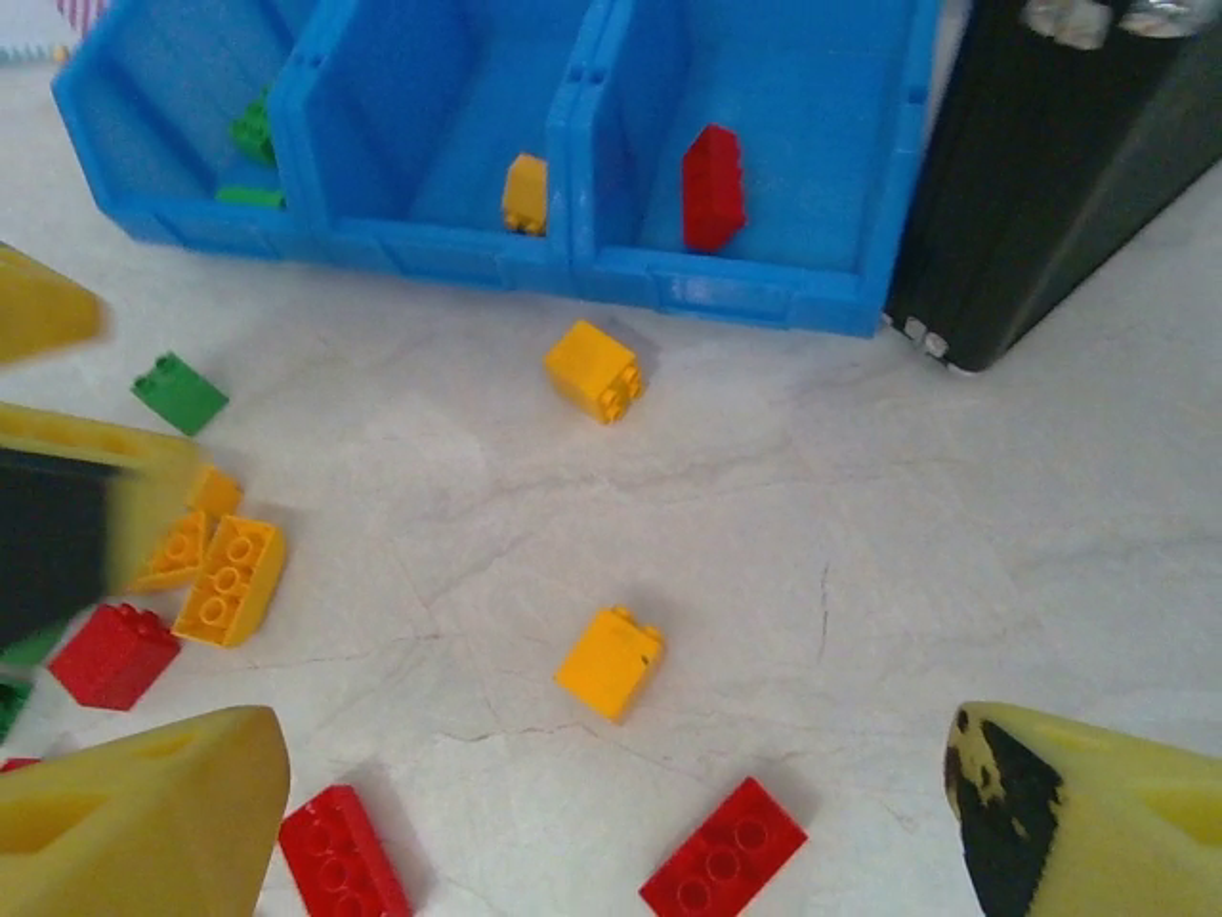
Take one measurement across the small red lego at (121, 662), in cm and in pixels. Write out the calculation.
Actual span ≈ 4.3 cm
Opposite edges: (81, 628), (149, 687)
Apparent span = √((149 - 81)² + (687 - 628)²) = 90 px
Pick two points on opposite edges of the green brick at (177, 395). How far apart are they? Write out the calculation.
Actual span ≈ 3.1 cm
Opposite edges: (162, 415), (197, 372)
Apparent span = √((197 - 162)² + (415 - 372)²) = 55 px
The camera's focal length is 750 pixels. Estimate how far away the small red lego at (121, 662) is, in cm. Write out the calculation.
Depth = focal length × actual span / apparent span = 750 × 4.3 / 90 = 35.8 cm
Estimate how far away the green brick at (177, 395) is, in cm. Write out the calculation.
Depth = focal length × actual span / apparent span = 750 × 3.1 / 55 = 42.3 cm
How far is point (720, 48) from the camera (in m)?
0.48
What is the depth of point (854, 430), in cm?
37.8
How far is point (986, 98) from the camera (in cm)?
24.5
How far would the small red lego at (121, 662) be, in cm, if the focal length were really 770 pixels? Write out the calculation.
Depth = focal length × actual span / apparent span = 770 × 4.3 / 90 = 36.8 cm
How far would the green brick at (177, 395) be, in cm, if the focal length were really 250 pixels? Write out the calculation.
Depth = focal length × actual span / apparent span = 250 × 3.1 / 55 = 14.1 cm
